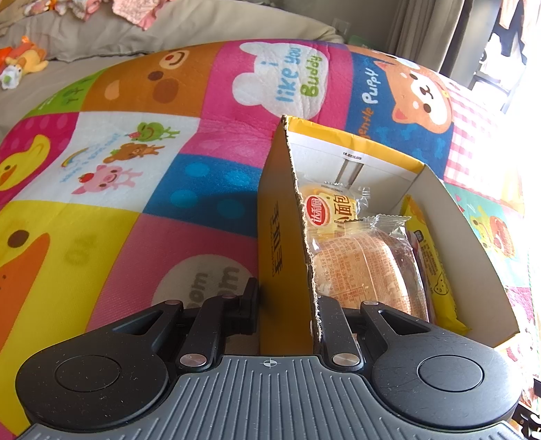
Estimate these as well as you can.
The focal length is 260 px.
distance camera to the spot at (x=350, y=177)	22 cm.
distance camera to the spot at (x=323, y=384)	5 cm.
distance camera to the spot at (x=198, y=19)	71 cm.
